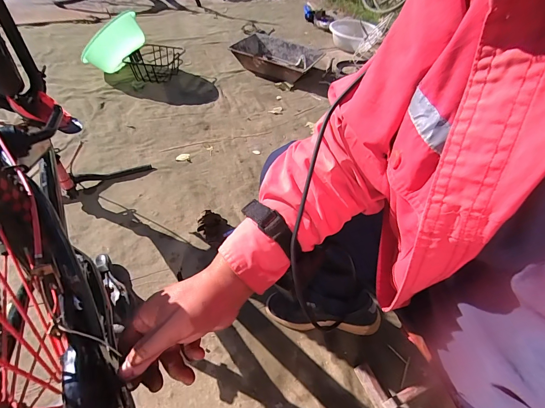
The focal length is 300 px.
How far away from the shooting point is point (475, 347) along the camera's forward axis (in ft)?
0.74

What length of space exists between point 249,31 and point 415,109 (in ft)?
7.20

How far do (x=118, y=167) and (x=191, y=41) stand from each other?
4.138 ft

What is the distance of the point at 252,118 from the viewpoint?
1414 millimetres

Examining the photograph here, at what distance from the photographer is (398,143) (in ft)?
0.79

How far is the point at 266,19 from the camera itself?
2.20 m

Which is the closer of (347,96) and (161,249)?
(347,96)

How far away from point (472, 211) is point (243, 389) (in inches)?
25.59

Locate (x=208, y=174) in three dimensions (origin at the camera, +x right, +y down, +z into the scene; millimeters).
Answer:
(-236, -109, 1129)

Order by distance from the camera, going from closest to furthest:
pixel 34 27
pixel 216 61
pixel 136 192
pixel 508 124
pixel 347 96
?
1. pixel 508 124
2. pixel 347 96
3. pixel 136 192
4. pixel 216 61
5. pixel 34 27

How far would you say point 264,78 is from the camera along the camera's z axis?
1.73 meters

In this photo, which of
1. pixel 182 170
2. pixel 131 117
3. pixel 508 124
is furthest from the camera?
pixel 131 117

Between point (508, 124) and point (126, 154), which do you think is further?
point (126, 154)

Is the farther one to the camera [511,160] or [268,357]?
[268,357]

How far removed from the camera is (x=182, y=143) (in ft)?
4.13

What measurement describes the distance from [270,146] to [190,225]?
512mm

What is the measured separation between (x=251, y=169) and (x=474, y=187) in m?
1.00

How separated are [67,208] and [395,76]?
1045mm

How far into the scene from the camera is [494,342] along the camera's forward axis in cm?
21.1

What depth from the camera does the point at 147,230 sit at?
925 millimetres

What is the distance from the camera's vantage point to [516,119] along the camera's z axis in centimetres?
15.1

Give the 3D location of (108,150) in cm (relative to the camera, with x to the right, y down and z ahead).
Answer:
(-65.5, -21.2, 121.3)

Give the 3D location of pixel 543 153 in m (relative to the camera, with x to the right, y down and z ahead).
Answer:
(0.129, -0.024, 0.145)
